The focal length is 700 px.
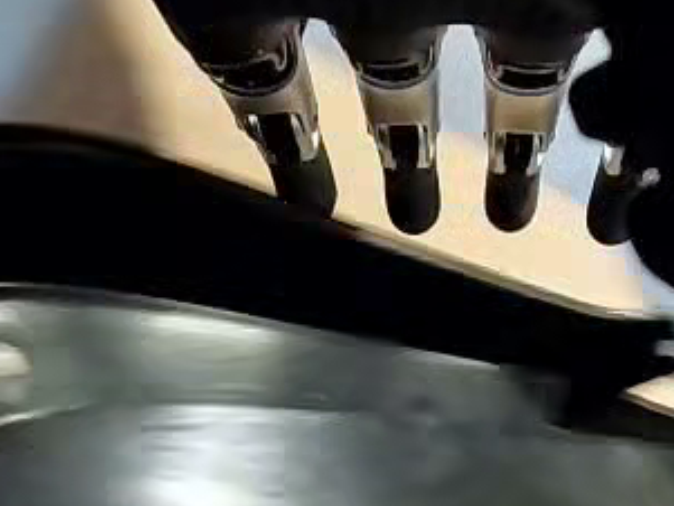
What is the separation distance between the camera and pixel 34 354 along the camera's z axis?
0.168m

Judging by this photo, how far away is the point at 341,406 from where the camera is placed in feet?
0.621

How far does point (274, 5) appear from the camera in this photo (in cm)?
8.8

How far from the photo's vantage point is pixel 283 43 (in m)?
0.129

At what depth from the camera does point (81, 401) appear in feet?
0.555

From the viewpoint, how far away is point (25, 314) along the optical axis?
0.168 m

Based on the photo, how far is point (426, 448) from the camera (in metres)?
0.192

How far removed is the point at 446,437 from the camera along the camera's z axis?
196 mm

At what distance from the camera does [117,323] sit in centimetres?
17.4
